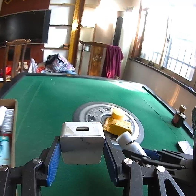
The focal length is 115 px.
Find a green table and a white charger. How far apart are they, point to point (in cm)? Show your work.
Green table: pixel (64, 103), depth ≈ 40.2 cm
White charger: pixel (82, 139), depth ≈ 10.6 cm
Difference in the image plane ≈ 8.5 cm
Depth difference = 40.2 - 10.6 = 29.6 cm
Total distance = sqrt(difference in the image plane^2 + depth difference^2) = sqrt(8.5^2 + 29.6^2) = 30.8 cm
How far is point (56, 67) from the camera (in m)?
1.727
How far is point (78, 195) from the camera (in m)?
0.159
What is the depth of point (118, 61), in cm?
117.1
